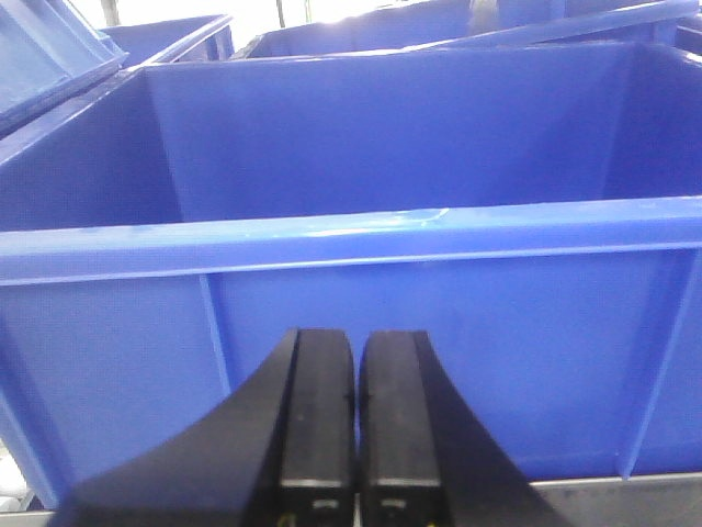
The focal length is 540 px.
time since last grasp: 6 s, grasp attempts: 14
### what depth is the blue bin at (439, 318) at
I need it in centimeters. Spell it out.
Twenty-three centimetres.

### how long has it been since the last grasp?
it's been 6 seconds since the last grasp.

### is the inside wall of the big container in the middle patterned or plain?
plain and smooth

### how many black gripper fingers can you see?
two

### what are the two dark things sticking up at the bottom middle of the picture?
they look like the black fingers of the gripper.

